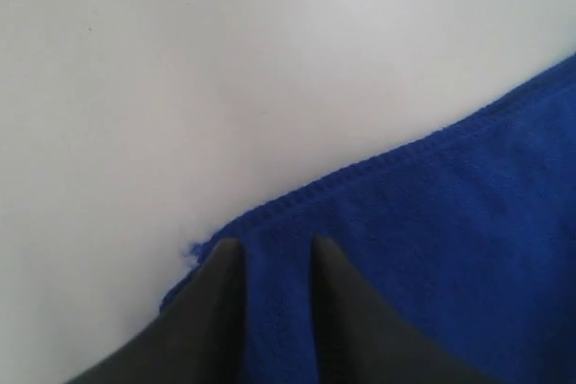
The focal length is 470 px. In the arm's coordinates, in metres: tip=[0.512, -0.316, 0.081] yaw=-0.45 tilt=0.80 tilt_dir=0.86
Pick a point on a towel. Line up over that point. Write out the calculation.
Towel: at (443, 227)
Going straight down, the gripper lands at: (244, 290)
Error right in the image ≈ 0.075 m
Error up in the image ≈ 0.025 m
Image right, in the arm's axes = (cos(yaw), sin(yaw)) = (cos(-0.45), sin(-0.45)) = (0.900, -0.435)
Image up, in the arm's axes = (-sin(yaw), cos(yaw)) = (0.435, 0.900)
Move = error right × image right + error up × image up = 0.075 × (0.900, -0.435) + 0.025 × (0.435, 0.900) = (0.078, -0.010) m
Target = tip + move = (0.512, -0.316) + (0.078, -0.010) = (0.590, -0.326) m
Length of the move = √(0.078² + (-0.010)²) = 0.079 m
Lined up before moving (within 0.02 m)? 0.079 ≥ 0.02, so no
